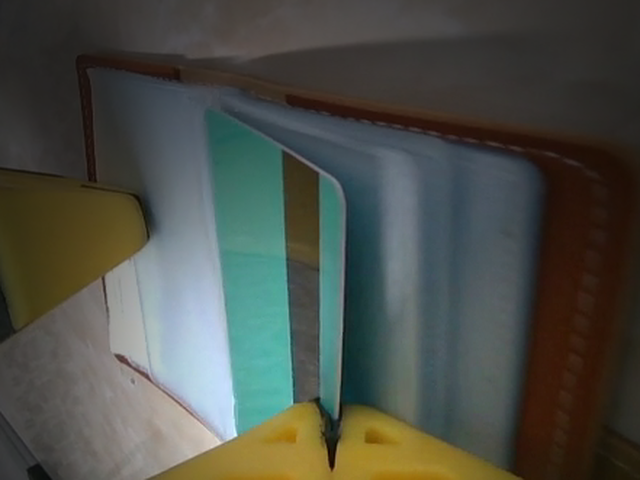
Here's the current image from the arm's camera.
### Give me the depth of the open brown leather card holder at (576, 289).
7.3 centimeters

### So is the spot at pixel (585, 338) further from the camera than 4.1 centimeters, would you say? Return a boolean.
True

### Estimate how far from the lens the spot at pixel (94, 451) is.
32.5 centimeters

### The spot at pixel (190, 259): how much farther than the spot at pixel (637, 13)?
9.0 centimeters

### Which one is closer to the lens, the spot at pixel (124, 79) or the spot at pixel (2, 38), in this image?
The spot at pixel (124, 79)

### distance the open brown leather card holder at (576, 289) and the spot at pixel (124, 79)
12.5 centimeters

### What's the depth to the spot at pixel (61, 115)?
20.1 centimeters

